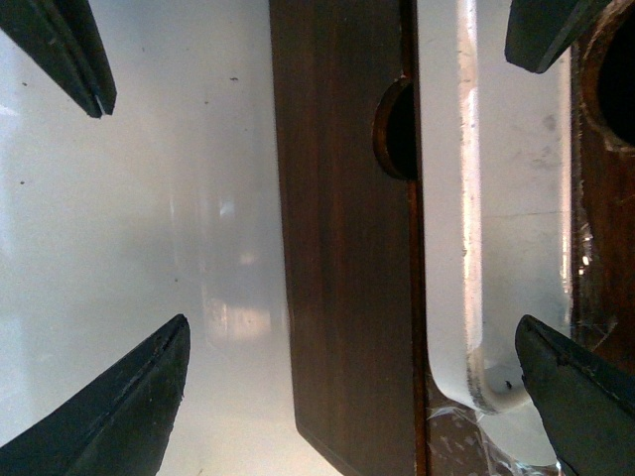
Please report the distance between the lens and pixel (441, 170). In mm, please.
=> Relative to the camera, pixel (441, 170) sits at a depth of 97mm.
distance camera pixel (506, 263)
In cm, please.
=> Looking through the camera, pixel (506, 263) is about 11.2cm away.
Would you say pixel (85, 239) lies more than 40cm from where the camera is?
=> No.
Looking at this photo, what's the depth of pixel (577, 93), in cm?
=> The estimated depth of pixel (577, 93) from the camera is 9.9cm.
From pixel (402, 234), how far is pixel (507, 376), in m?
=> Taking depth into account, pixel (402, 234) and pixel (507, 376) are 0.061m apart.
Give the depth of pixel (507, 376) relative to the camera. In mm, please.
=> Pixel (507, 376) is at a depth of 110mm.
